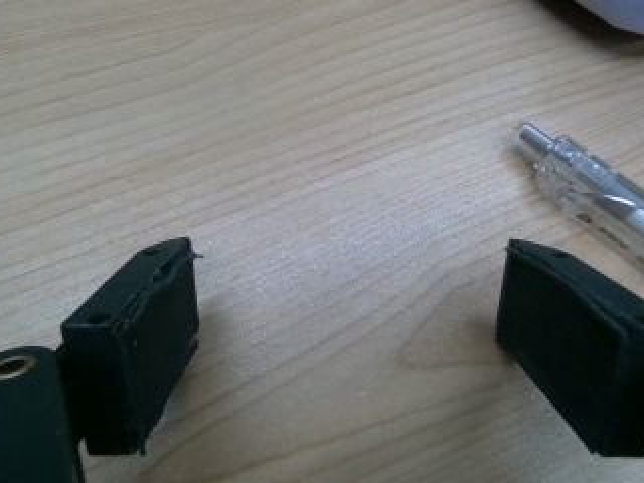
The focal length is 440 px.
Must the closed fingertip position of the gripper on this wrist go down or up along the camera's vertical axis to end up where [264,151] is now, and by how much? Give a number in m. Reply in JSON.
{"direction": "up", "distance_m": 0.034}

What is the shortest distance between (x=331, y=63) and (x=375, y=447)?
0.120 m

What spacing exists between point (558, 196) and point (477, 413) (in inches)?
2.55

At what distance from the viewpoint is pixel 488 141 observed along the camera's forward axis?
13.6 centimetres

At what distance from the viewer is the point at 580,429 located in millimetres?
72

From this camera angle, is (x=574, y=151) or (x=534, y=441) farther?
(x=574, y=151)

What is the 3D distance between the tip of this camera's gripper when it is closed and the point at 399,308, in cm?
1.7

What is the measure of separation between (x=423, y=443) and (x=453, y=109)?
100mm

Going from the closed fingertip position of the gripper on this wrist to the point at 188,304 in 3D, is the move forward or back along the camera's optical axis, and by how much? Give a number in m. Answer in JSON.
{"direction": "back", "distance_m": 0.029}

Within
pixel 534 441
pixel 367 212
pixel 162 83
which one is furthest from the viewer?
pixel 162 83

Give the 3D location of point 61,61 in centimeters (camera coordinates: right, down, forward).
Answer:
(-9.0, -6.2, 14.6)

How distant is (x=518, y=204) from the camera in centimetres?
12.5

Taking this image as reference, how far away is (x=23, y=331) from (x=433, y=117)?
129mm

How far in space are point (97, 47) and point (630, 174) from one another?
7.03 inches

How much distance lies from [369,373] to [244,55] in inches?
4.50

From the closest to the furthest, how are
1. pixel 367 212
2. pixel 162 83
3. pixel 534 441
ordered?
pixel 534 441 < pixel 367 212 < pixel 162 83

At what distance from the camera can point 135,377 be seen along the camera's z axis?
0.065 m

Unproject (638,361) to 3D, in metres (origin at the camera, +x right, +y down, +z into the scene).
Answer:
(0.044, 0.017, 0.062)

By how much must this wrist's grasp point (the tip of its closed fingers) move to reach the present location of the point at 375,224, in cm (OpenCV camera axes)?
(0.9, -1.2, 0.6)

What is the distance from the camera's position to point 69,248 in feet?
0.369

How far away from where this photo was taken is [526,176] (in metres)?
0.130

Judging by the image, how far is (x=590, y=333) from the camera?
68mm

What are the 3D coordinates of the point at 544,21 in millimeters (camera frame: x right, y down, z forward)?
(84, -83, 166)

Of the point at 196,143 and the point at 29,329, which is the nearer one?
the point at 29,329

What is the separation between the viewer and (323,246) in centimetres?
11.6

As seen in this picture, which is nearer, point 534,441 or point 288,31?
point 534,441

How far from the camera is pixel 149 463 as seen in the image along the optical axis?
0.294 feet
